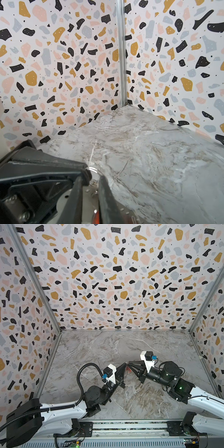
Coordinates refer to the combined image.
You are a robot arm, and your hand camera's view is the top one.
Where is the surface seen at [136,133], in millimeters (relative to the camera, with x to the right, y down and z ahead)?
(111, 97, 630)

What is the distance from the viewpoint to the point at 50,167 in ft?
0.331

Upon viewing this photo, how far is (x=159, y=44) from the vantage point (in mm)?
629

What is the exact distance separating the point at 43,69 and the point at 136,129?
54.3cm

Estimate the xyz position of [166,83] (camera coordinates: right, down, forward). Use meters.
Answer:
(0.258, -0.131, 0.671)

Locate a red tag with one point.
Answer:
(96,216)

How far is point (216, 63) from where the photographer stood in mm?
507

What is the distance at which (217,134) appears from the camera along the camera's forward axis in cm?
58.2

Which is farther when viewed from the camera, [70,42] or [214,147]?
[70,42]

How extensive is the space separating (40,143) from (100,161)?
15.75 inches

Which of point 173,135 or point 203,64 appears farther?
point 173,135

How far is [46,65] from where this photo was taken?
57.3 cm

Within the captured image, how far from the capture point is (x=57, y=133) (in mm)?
707

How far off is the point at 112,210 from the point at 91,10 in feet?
2.565

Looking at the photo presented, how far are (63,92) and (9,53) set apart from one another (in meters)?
0.291

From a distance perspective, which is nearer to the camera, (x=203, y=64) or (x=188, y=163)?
(x=188, y=163)

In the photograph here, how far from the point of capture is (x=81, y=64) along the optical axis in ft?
2.233

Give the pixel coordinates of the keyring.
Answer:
[93,170]

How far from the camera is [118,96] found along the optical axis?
2.983 ft
